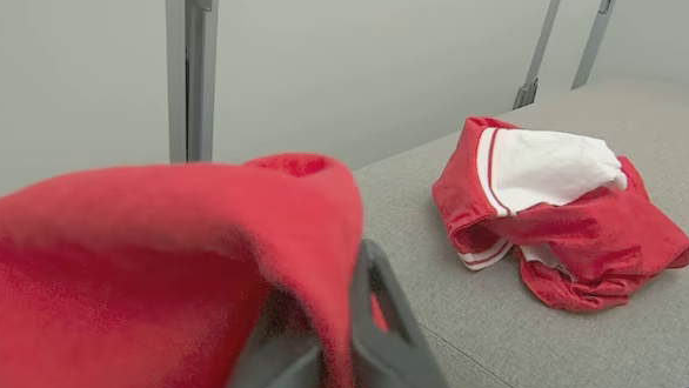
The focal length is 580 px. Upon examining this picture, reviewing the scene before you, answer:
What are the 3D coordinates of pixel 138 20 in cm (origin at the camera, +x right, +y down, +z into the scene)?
(-22.2, -18.7, 62.6)

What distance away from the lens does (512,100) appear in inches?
61.57

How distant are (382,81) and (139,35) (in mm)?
504

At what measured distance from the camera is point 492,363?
420 mm

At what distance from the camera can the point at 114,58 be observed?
0.624 m

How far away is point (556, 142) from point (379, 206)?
0.176 meters

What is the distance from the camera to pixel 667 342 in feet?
1.394

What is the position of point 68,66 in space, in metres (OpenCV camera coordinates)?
(-0.279, -0.129, 0.588)

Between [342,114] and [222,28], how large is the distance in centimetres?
31.7

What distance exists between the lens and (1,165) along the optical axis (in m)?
0.573

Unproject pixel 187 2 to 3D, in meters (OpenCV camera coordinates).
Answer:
(-0.182, -0.221, 0.675)

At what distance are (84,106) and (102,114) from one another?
26mm

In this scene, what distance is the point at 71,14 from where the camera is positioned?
1.866ft

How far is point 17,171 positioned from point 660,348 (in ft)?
1.998

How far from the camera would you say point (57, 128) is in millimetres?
603

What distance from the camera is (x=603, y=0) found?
1.432m

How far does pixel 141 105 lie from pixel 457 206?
39.7 cm

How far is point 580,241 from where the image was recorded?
1.426 ft
